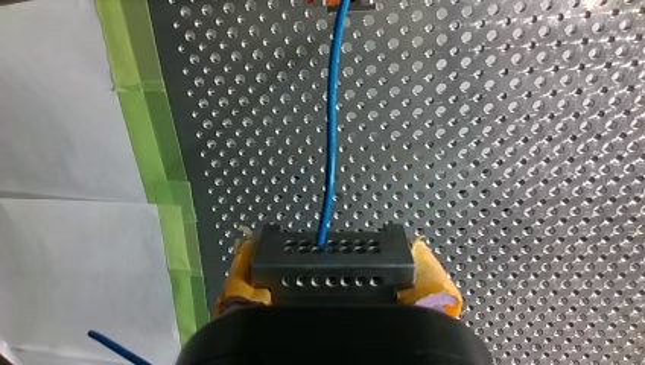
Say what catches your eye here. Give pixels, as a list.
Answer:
- grey connector block (332,256)
- blue cable (330,137)

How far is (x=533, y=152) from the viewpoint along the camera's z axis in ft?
1.35

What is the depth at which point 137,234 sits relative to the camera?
1.683 ft

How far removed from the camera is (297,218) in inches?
18.65

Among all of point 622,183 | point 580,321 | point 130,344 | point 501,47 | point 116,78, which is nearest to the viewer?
point 501,47

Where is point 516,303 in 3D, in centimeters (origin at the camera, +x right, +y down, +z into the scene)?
(19.8, 11.1, 47.4)

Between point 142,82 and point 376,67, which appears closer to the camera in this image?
point 376,67

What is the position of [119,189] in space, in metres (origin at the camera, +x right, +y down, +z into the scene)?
(-0.219, -0.006, 0.490)

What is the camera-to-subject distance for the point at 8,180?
517 millimetres

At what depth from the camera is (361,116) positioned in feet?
1.38

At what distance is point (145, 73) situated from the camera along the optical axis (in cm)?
43.3

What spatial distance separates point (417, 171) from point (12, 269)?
51.3cm

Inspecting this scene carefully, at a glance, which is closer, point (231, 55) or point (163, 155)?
point (231, 55)

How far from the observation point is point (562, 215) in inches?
16.90

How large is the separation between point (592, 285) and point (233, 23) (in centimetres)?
42.2

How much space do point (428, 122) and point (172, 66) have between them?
9.50 inches

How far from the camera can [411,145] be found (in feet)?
1.39

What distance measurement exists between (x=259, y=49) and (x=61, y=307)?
437 millimetres
